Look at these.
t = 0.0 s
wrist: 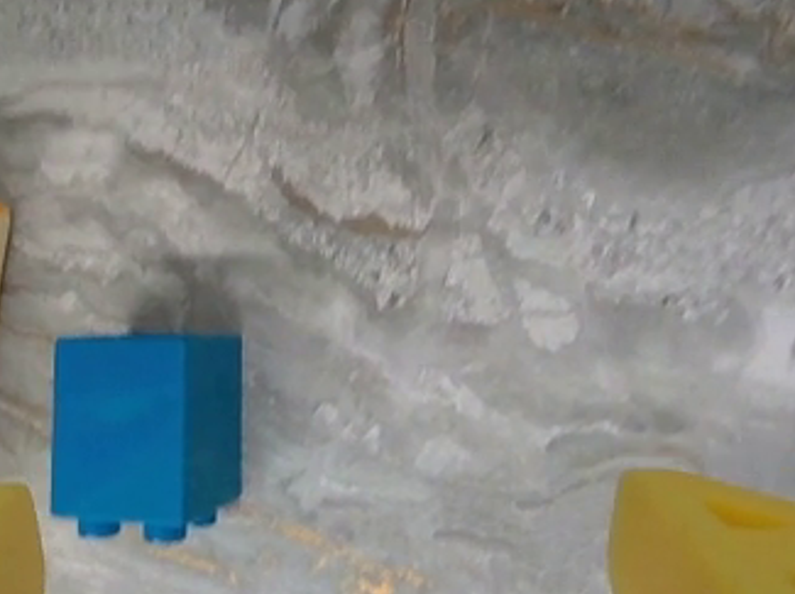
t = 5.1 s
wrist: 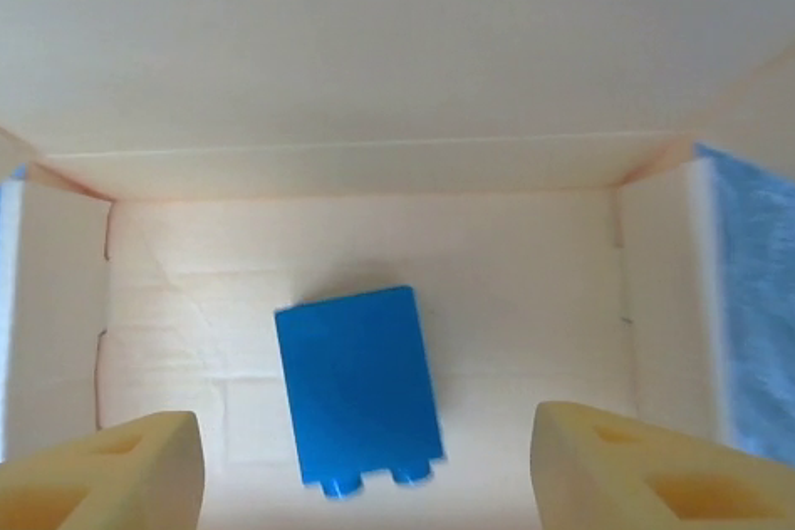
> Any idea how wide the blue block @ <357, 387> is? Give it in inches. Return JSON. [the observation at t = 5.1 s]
{"answer_in": 1.2}
